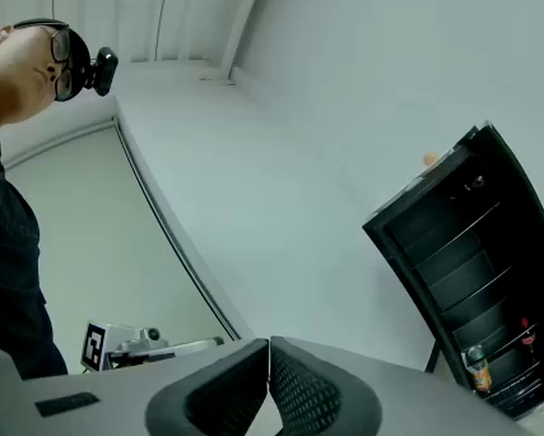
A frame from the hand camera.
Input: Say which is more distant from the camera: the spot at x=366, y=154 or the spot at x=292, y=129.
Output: spot at x=292, y=129
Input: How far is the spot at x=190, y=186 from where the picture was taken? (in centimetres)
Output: 81.9
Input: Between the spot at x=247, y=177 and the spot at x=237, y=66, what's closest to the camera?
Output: spot at x=247, y=177
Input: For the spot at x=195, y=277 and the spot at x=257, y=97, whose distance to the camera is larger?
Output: spot at x=257, y=97
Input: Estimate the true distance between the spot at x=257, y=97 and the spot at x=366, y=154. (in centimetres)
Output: 102.8
